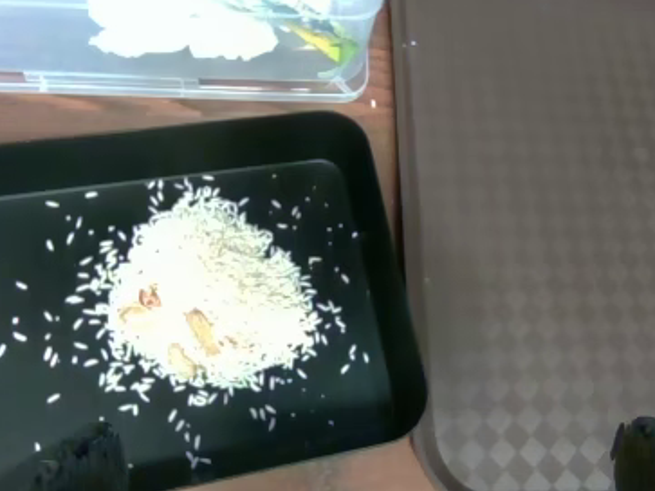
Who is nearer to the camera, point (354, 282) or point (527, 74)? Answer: point (354, 282)
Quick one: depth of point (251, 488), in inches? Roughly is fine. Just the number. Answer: 12
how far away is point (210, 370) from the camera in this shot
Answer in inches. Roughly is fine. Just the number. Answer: 12
